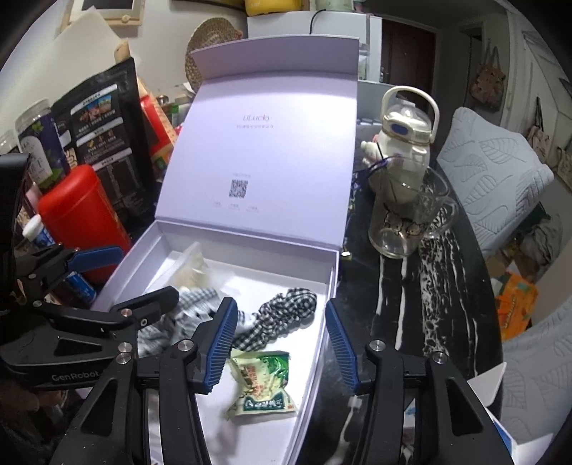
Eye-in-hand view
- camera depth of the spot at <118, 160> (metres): 0.232
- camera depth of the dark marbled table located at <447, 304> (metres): 0.208
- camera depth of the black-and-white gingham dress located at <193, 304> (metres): 0.159
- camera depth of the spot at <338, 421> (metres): 0.140
